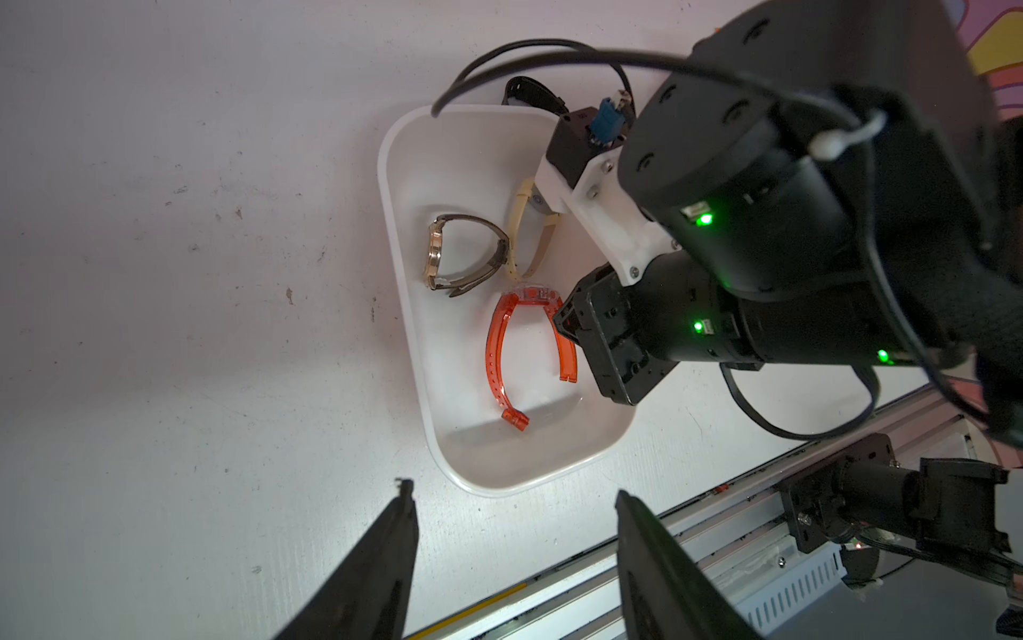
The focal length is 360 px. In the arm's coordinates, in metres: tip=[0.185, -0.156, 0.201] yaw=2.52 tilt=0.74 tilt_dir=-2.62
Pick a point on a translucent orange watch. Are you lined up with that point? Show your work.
Translucent orange watch: pixel (494, 353)
Going straight down, the gripper lands at: (425, 434)
Gap right in the picture ~ 0.049 m
Gap up in the picture ~ 0.057 m
Picture right, in the arm's axes = (cos(yaw), sin(yaw)) = (cos(2.52), sin(2.52)) = (-0.813, 0.582)
Picture up, in the arm's axes = (-sin(yaw), cos(yaw)) = (-0.582, -0.813)
Move = gap right * picture right + gap up * picture up = 0.049 * (-0.813, 0.582) + 0.057 * (-0.582, -0.813) = (-0.073, -0.018) m
Goal = tip + move = (0.185, -0.156) + (-0.073, -0.018) = (0.112, -0.174) m
Length of the move = sqrt((-0.073)**2 + (-0.018)**2) = 0.075 m
Lined up (within 0.02 m)? 0.075 >= 0.02, so no
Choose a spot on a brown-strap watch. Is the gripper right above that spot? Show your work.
Brown-strap watch: pixel (465, 255)
Going straight down, the gripper lands at: (425, 434)
Gap right in the picture ~ 0.027 m
Gap up in the picture ~ 0.134 m
Picture right, in the arm's axes = (cos(yaw), sin(yaw)) = (cos(2.52), sin(2.52)) = (-0.813, 0.582)
Picture up, in the arm's axes = (-sin(yaw), cos(yaw)) = (-0.582, -0.813)
Move = gap right * picture right + gap up * picture up = 0.027 * (-0.813, 0.582) + 0.134 * (-0.582, -0.813) = (-0.100, -0.093) m
Goal = tip + move = (0.185, -0.156) + (-0.100, -0.093) = (0.085, -0.249) m
Length of the move = sqrt((-0.100)**2 + (-0.093)**2) = 0.137 m
Lined up (within 0.02 m)? 0.137 >= 0.02, so no
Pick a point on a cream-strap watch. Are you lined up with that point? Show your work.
Cream-strap watch: pixel (528, 233)
Going straight down, the gripper lands at: (425, 434)
Gap right in the picture ~ 0.084 m
Gap up in the picture ~ 0.160 m
Picture right, in the arm's axes = (cos(yaw), sin(yaw)) = (cos(2.52), sin(2.52)) = (-0.813, 0.582)
Picture up, in the arm's axes = (-sin(yaw), cos(yaw)) = (-0.582, -0.813)
Move = gap right * picture right + gap up * picture up = 0.084 * (-0.813, 0.582) + 0.160 * (-0.582, -0.813) = (-0.161, -0.081) m
Goal = tip + move = (0.185, -0.156) + (-0.161, -0.081) = (0.024, -0.237) m
Length of the move = sqrt((-0.161)**2 + (-0.081)**2) = 0.180 m
Lined up (within 0.02 m)? 0.180 >= 0.02, so no
